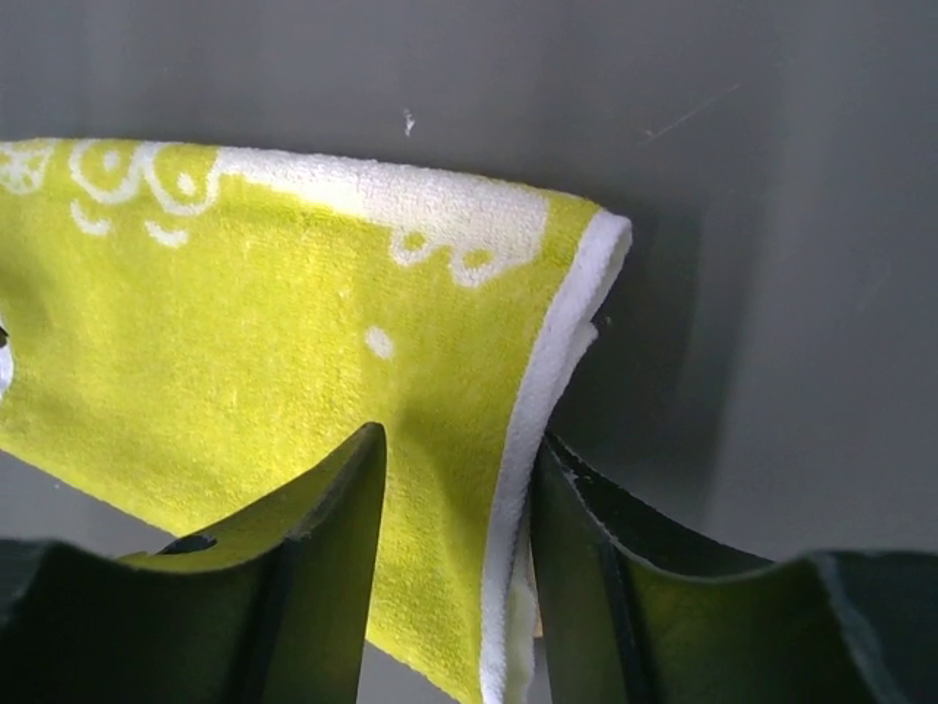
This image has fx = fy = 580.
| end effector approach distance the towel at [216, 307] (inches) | 1.7 |
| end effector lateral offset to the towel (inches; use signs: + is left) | 2.9 |
